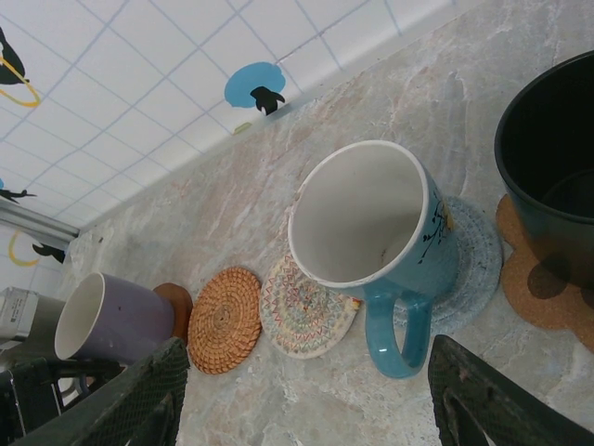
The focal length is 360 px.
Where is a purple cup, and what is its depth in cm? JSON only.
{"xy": [111, 319], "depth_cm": 34.2}
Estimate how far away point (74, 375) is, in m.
0.325
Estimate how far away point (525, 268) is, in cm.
22.1
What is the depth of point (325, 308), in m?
0.298
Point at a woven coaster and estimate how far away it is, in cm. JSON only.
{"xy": [223, 319], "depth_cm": 36.8}
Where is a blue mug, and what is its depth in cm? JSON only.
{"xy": [390, 232], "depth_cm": 26.6}
